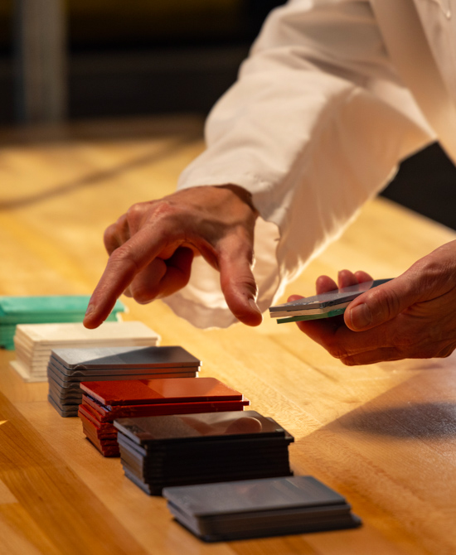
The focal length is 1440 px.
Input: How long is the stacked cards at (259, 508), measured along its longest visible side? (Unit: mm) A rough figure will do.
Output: 87
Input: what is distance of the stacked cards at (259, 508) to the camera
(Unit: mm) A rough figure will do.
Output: 685
